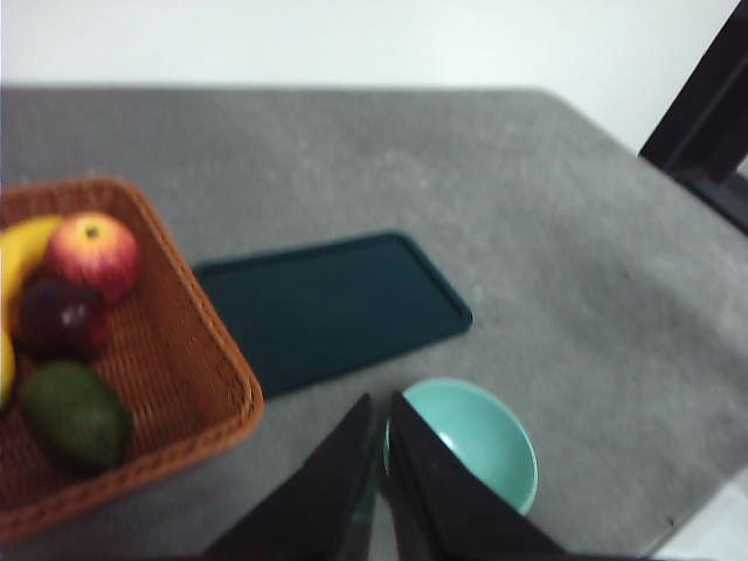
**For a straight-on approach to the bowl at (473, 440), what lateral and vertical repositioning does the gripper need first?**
7.6 cm right, then 21.2 cm down

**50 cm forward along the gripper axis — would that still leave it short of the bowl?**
no

